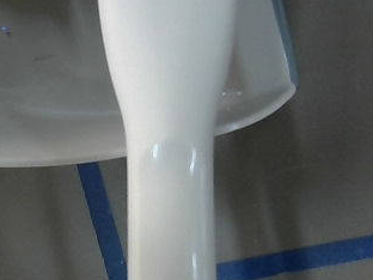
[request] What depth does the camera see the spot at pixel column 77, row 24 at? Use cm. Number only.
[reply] 22.3
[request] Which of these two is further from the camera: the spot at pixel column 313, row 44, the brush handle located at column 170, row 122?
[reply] spot at pixel column 313, row 44
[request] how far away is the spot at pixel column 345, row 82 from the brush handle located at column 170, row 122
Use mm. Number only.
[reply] 98
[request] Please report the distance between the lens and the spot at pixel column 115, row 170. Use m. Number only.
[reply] 0.233
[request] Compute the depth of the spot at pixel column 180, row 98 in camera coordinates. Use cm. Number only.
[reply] 14.6
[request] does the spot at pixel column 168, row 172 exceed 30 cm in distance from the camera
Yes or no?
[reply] No
